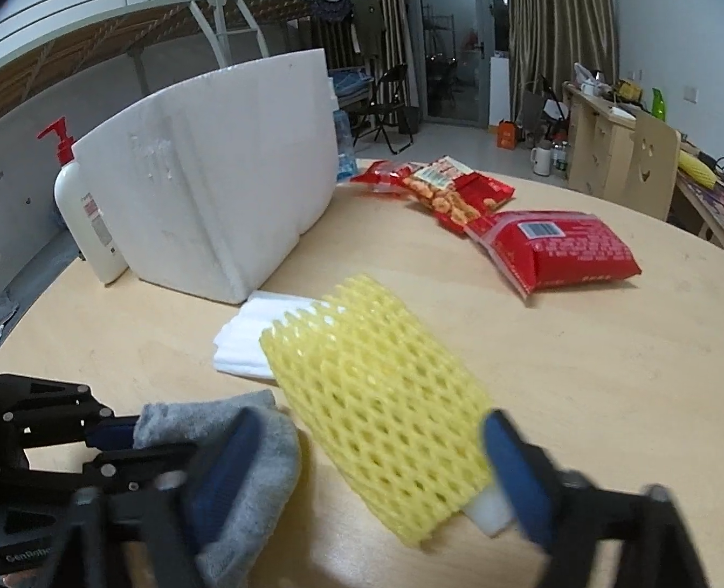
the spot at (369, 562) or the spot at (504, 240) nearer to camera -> spot at (369, 562)
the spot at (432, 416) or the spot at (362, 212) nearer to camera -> spot at (432, 416)
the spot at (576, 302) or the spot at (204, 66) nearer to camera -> spot at (576, 302)
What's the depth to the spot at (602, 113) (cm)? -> 103.3
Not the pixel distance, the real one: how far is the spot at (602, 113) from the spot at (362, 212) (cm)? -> 150.6
